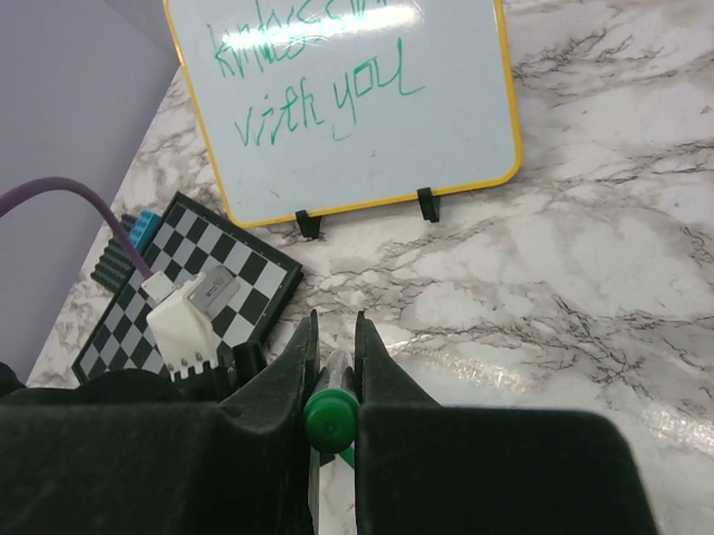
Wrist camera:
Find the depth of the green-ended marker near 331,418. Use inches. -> 2.9 in
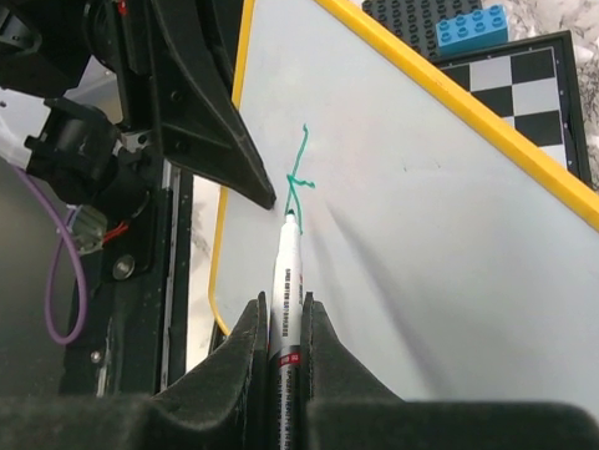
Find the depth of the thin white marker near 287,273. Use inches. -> 6.4 in
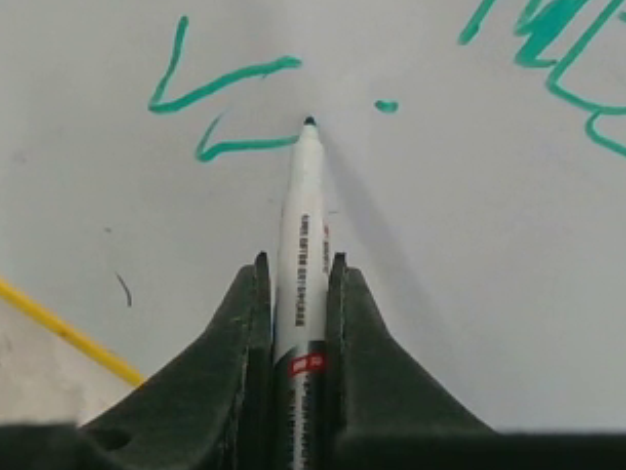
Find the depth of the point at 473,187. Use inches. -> 7.9 in
